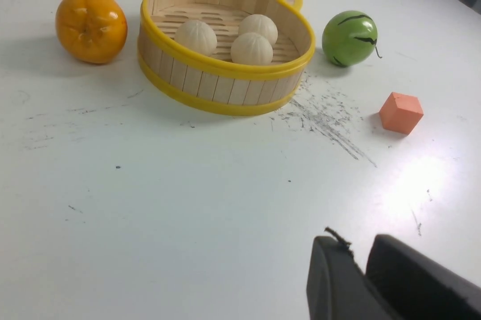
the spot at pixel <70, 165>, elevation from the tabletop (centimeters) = 0
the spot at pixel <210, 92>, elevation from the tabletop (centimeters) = 3
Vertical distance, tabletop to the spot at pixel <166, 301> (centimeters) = 0
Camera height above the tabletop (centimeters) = 30
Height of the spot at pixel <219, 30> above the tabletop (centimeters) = 3
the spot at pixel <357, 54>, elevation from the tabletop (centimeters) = 4
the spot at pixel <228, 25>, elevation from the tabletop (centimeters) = 3
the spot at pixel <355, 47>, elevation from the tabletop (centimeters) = 4
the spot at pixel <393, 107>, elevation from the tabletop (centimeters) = 3
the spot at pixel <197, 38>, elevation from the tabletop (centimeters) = 6
